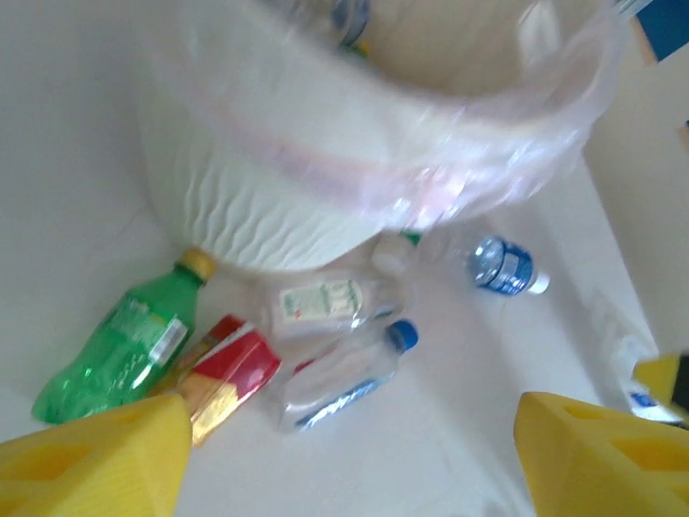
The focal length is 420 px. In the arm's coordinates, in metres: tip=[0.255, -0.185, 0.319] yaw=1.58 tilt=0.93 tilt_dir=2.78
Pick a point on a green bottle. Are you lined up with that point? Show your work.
Green bottle: at (140, 338)
Going straight down, the gripper lands at: (201, 427)
Error right in the image ~ -0.050 m
Error up in the image ~ 0.058 m
Image right, in the arm's axes = (cos(yaw), sin(yaw)) = (cos(1.58), sin(1.58)) = (-0.009, 1.000)
Image up, in the arm's axes = (-sin(yaw), cos(yaw)) = (-1.000, -0.009)
Move = error right * image right + error up * image up = -0.050 * (-0.009, 1.000) + 0.058 * (-1.000, -0.009) = (-0.058, -0.051) m
New position = tip + move = (0.255, -0.185) + (-0.058, -0.051) = (0.197, -0.236) m
Distance to move = sqrt((-0.058)**2 + (-0.051)**2) = 0.077 m
Lined up (within 0.02 m)? 0.077 >= 0.02, so no
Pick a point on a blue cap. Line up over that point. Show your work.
Blue cap: at (403, 333)
Going straight down, the gripper lands at: (201, 427)
Error right in the image ~ 0.181 m
Error up in the image ~ 0.086 m
Image right, in the arm's axes = (cos(yaw), sin(yaw)) = (cos(1.58), sin(1.58)) = (-0.009, 1.000)
Image up, in the arm's axes = (-sin(yaw), cos(yaw)) = (-1.000, -0.009)
Move = error right * image right + error up * image up = 0.181 * (-0.009, 1.000) + 0.086 * (-1.000, -0.009) = (-0.088, 0.180) m
New position = tip + move = (0.255, -0.185) + (-0.088, 0.180) = (0.167, -0.005) m
Distance to move = sqrt((-0.088)**2 + 0.180**2) = 0.200 m
Lined up to begin with (within 0.02 m)? 0.200 >= 0.02, so no
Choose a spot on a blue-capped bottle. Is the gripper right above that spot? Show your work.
Blue-capped bottle: at (362, 360)
Going straight down, the gripper lands at: (201, 427)
Error right in the image ~ 0.133 m
Error up in the image ~ 0.057 m
Image right, in the arm's axes = (cos(yaw), sin(yaw)) = (cos(1.58), sin(1.58)) = (-0.009, 1.000)
Image up, in the arm's axes = (-sin(yaw), cos(yaw)) = (-1.000, -0.009)
Move = error right * image right + error up * image up = 0.133 * (-0.009, 1.000) + 0.057 * (-1.000, -0.009) = (-0.058, 0.132) m
New position = tip + move = (0.255, -0.185) + (-0.058, 0.132) = (0.197, -0.053) m
Distance to move = sqrt((-0.058)**2 + 0.132**2) = 0.144 m
Lined up (within 0.02 m)? 0.144 >= 0.02, so no
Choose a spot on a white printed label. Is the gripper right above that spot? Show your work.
White printed label: at (334, 301)
Going straight down, the gripper lands at: (201, 427)
Error right in the image ~ 0.100 m
Error up in the image ~ 0.104 m
Image right, in the arm's axes = (cos(yaw), sin(yaw)) = (cos(1.58), sin(1.58)) = (-0.009, 1.000)
Image up, in the arm's axes = (-sin(yaw), cos(yaw)) = (-1.000, -0.009)
Move = error right * image right + error up * image up = 0.100 * (-0.009, 1.000) + 0.104 * (-1.000, -0.009) = (-0.105, 0.099) m
New position = tip + move = (0.255, -0.185) + (-0.105, 0.099) = (0.150, -0.086) m
Distance to move = sqrt((-0.105)**2 + 0.099**2) = 0.144 m
Lined up (within 0.02 m)? 0.144 >= 0.02, so no
